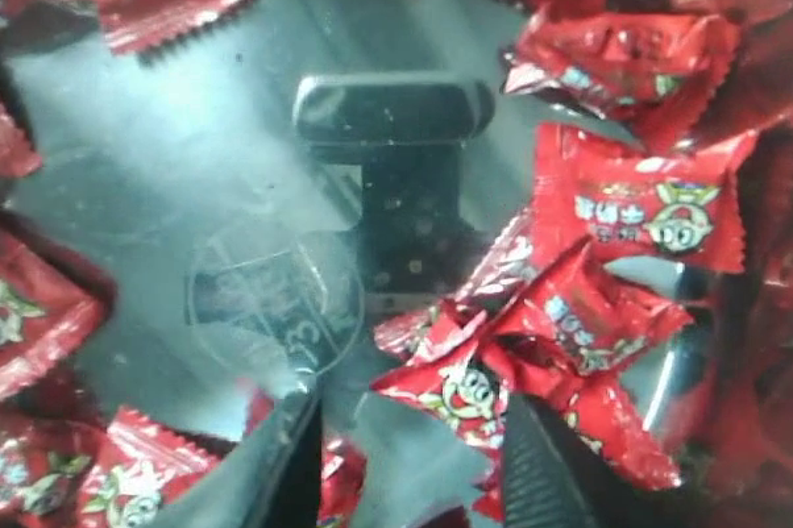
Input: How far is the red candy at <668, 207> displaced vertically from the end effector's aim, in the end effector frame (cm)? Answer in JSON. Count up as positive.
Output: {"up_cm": 4.0}
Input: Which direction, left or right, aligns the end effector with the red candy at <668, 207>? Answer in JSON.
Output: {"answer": "right"}
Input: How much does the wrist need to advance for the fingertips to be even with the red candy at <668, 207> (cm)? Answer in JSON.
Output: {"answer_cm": 1.6}
